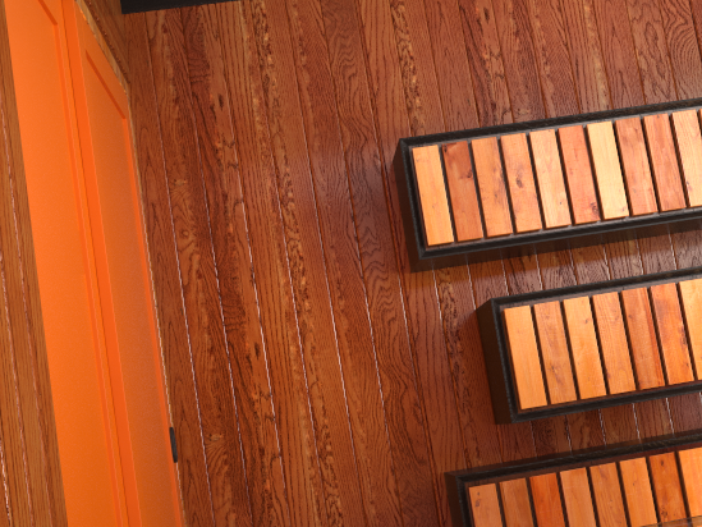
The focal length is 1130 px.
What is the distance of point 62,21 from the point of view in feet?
9.51

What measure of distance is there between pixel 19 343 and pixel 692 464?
232 cm

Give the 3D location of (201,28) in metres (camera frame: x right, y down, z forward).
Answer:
(-0.51, -0.80, 3.90)

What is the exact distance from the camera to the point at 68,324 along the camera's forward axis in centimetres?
245

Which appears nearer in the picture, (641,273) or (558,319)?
(558,319)

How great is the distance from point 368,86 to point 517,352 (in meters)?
1.08

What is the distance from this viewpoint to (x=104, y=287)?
2.83m

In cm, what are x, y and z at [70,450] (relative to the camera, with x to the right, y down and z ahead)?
(-55, 37, 228)

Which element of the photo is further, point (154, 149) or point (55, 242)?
point (154, 149)

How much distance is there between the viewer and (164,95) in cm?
385

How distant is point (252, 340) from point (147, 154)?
0.72 metres

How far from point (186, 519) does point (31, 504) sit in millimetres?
2012

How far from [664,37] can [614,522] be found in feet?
5.61

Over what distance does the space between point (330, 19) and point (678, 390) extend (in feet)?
5.59

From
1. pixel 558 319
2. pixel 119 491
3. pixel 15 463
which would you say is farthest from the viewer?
pixel 558 319

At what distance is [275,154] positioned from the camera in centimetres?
384

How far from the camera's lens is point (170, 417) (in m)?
3.65

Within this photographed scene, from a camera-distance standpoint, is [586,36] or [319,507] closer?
[319,507]

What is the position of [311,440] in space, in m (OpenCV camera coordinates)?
(-0.13, 0.58, 3.70)

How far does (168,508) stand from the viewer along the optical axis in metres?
3.35

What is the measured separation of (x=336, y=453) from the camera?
3698 mm

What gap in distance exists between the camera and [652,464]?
341cm

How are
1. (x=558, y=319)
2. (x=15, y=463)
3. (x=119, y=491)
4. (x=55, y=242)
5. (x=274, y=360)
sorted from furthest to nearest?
(x=274, y=360), (x=558, y=319), (x=119, y=491), (x=55, y=242), (x=15, y=463)
